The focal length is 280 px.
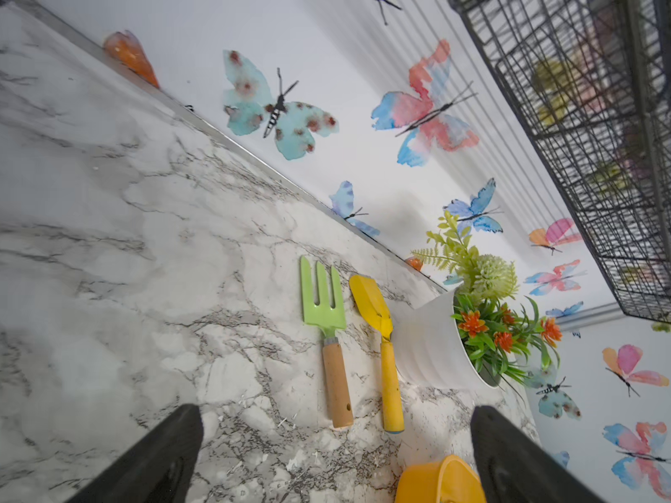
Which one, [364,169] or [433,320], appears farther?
[364,169]

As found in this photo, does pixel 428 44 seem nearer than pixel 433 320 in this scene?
Yes

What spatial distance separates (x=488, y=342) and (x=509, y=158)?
0.849 ft

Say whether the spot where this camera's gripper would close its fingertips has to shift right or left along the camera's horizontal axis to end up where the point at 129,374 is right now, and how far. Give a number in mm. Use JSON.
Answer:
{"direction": "left", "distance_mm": 153}

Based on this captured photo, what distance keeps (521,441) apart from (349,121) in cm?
37.7

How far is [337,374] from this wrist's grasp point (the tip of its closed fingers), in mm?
235

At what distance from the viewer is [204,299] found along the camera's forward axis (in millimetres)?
268

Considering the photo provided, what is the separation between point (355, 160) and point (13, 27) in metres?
0.365

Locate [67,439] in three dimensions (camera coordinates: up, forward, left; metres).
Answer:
(-0.110, 0.174, 0.169)

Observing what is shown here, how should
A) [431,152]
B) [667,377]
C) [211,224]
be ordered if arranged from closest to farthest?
[211,224], [431,152], [667,377]

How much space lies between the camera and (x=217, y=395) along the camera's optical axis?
9.53 inches

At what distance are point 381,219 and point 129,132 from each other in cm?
38.3

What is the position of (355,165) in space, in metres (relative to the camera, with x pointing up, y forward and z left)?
(0.123, 0.436, -0.031)

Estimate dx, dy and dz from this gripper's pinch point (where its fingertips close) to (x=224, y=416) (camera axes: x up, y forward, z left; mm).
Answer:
(-81, 146, 95)

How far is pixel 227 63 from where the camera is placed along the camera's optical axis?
0.331 meters

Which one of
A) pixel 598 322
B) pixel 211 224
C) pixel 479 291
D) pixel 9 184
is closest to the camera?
pixel 9 184

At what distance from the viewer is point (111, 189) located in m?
0.250

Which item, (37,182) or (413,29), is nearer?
(37,182)

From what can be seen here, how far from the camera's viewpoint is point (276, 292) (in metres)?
0.328

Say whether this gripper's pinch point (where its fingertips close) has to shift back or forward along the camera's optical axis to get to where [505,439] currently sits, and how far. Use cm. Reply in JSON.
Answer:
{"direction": "back", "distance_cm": 2.2}

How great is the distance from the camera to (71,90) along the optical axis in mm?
260

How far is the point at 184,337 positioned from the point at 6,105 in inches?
8.69

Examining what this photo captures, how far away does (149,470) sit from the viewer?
71 mm

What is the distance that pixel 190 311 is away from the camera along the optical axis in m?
0.255

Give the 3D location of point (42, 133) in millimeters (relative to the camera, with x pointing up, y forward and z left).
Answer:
(90, 231, 240)

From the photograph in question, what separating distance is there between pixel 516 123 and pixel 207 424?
48.0 cm

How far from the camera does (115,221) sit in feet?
0.793
